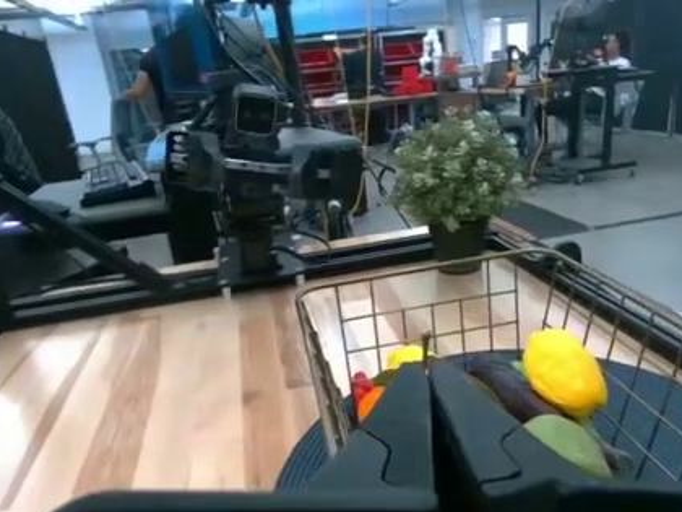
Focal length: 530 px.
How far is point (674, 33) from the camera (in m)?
4.920
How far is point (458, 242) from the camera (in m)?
0.727
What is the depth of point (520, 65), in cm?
471.4
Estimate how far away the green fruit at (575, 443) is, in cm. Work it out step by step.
Real size ≈ 4.6 cm
Endpoints: (537, 418), (607, 465)
Size in pixels = √((607 - 537)² + (465 - 418)²) = 84 px
Distance from the camera = focal length × real size / size in pixels = 530 × 4.6 / 84 = 29.0 cm
